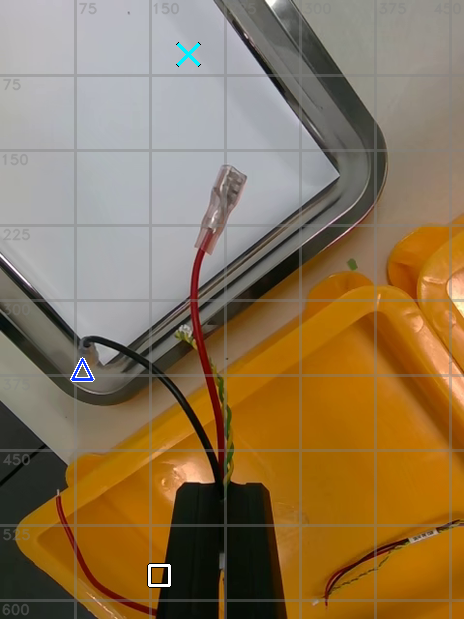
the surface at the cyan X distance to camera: 0.222 m.
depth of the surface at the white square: 0.329 m.
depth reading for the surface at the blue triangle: 0.271 m.
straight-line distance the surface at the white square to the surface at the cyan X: 0.399 m.
